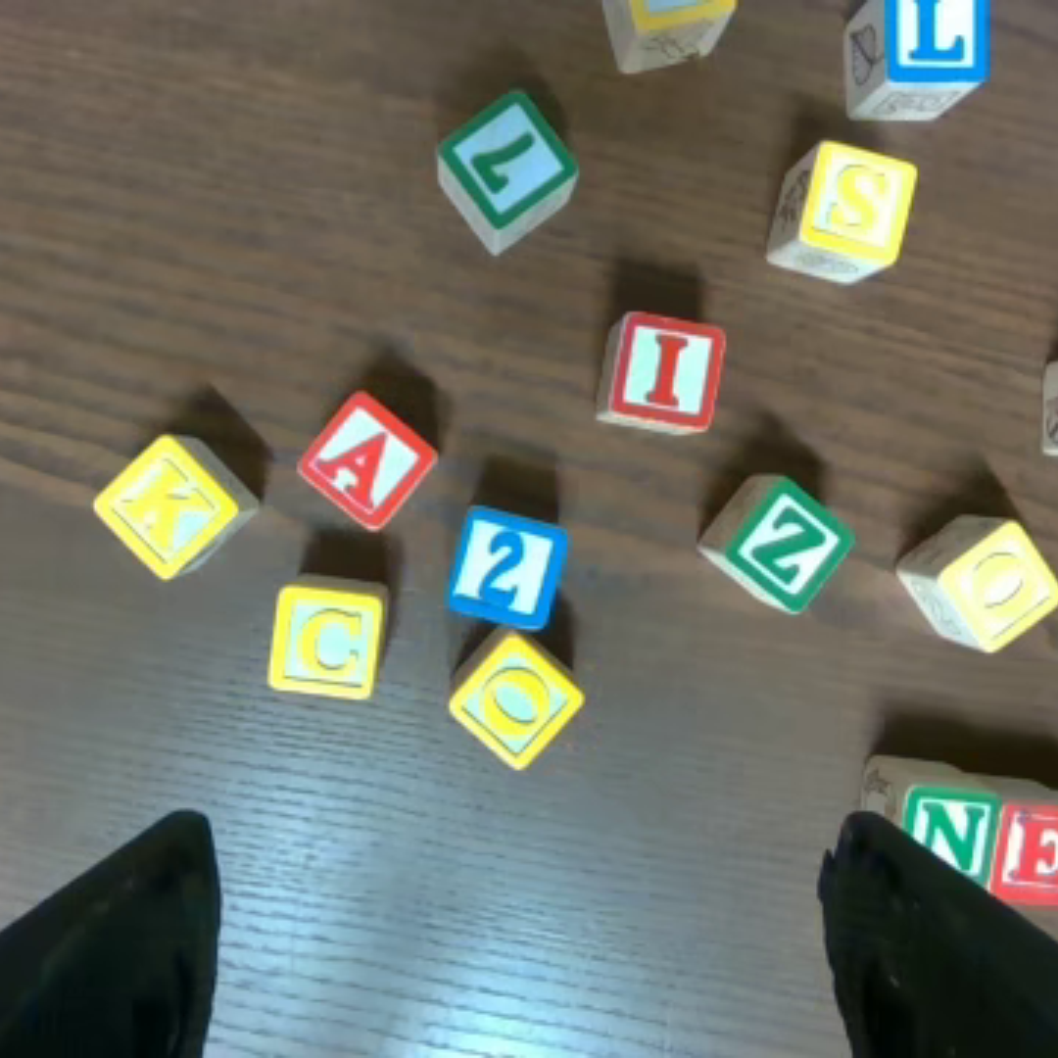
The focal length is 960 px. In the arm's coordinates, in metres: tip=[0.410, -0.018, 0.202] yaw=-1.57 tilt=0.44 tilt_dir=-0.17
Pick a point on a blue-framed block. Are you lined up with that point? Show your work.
Blue-framed block: pixel (492, 606)
Spot straight below the gripper: (460, 619)
Gap right in the image ≈ 0.008 m
Gap up in the image ≈ 0.007 m
Image right, in the arm's axes = (cos(yaw), sin(yaw)) = (cos(-1.57), sin(-1.57)) = (0.001, -1.000)
Image up, in the arm's axes = (-sin(yaw), cos(yaw)) = (1.000, 0.001)
Move = gap right * image right + gap up * image up = 0.008 * (0.001, -1.000) + 0.007 * (1.000, 0.001) = (0.007, -0.008) m
Target = tip + move = (0.410, -0.018) + (0.007, -0.008) = (0.417, -0.026) m
Length of the move = sqrt(0.007^2 + (-0.008)^2) = 0.011 m
Lined up (within 0.02 m)? 0.011 < 0.02, so yes
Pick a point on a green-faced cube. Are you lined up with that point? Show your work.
Green-faced cube: pixel (504, 163)
Spot straight below the gripper: (460, 619)
Gap right in the image ≈ 0.011 m
Gap up in the image ≈ 0.132 m
Image right, in the arm's axes = (cos(yaw), sin(yaw)) = (cos(-1.57), sin(-1.57)) = (0.001, -1.000)
Image up, in the arm's axes = (-sin(yaw), cos(yaw)) = (1.000, 0.001)
Move = gap right * image right + gap up * image up = 0.011 * (0.001, -1.000) + 0.132 * (1.000, 0.001) = (0.132, -0.011) m
Target = tip + move = (0.410, -0.018) + (0.132, -0.011) = (0.542, -0.029) m
Length of the move = sqrt(0.132^2 + (-0.011)^2) = 0.132 m
Lined up (within 0.02 m)? 0.132 >= 0.02, so no
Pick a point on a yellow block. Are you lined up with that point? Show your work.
Yellow block: pixel (518, 700)
Spot straight below the gripper: (460, 619)
Gap right in the image ≈ 0.016 m
Gap up in the image ≈ -0.020 m
Image right, in the arm's axes = (cos(yaw), sin(yaw)) = (cos(-1.57), sin(-1.57)) = (0.001, -1.000)
Image up, in the arm's axes = (-sin(yaw), cos(yaw)) = (1.000, 0.001)
Move = gap right * image right + gap up * image up = 0.016 * (0.001, -1.000) + (-0.020) * (1.000, 0.001) = (-0.020, -0.016) m
Target = tip + move = (0.410, -0.018) + (-0.020, -0.016) = (0.390, -0.034) m
Length of the move = sqrt((-0.020)^2 + (-0.016)^2) = 0.026 m
Lined up (within 0.02 m)? 0.026 >= 0.02, so no
